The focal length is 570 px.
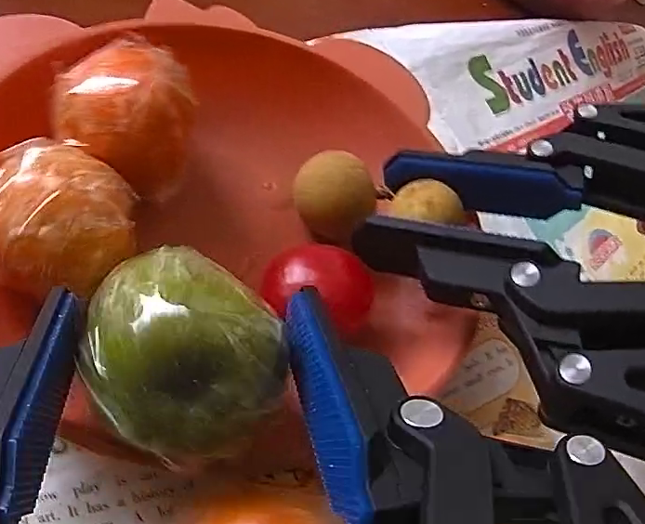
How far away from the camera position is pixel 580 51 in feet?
1.018

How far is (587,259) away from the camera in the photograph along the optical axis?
24.1 centimetres

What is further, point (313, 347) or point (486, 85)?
point (486, 85)

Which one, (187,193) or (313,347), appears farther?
(187,193)

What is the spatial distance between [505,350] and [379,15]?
16.5 centimetres

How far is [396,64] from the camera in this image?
0.662ft

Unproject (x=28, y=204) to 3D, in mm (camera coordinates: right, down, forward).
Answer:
(-65, -12, 115)

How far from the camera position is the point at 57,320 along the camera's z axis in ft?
0.322

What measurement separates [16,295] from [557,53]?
301 mm

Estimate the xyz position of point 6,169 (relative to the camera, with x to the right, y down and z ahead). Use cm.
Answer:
(-7.2, -2.0, 11.6)

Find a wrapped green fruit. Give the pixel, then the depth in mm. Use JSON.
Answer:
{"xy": [184, 349], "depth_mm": 94}

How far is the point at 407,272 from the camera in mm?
155

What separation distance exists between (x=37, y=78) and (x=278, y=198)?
82mm

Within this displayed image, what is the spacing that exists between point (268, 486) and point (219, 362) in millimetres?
40

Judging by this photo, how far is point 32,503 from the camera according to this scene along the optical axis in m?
0.073

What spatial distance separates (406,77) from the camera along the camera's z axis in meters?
0.199

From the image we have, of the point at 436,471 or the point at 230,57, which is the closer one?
the point at 436,471

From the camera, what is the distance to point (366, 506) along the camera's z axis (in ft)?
0.238
